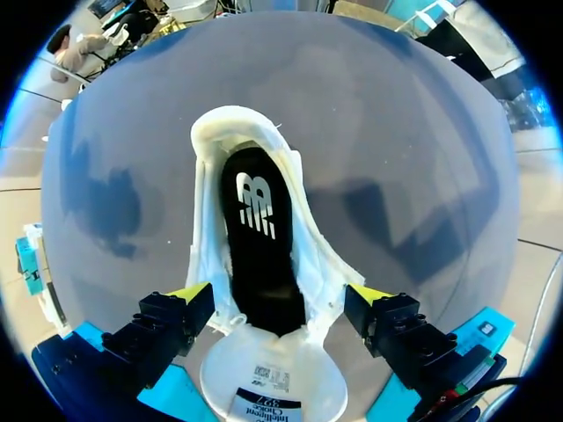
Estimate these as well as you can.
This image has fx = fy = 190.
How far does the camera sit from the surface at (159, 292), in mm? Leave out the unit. 210
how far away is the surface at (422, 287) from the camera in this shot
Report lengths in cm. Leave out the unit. 20.7
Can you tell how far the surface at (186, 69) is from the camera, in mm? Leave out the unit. 187
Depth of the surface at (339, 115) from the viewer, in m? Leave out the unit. 0.192
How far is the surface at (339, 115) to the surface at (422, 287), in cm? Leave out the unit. 27.4
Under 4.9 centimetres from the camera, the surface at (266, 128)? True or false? false
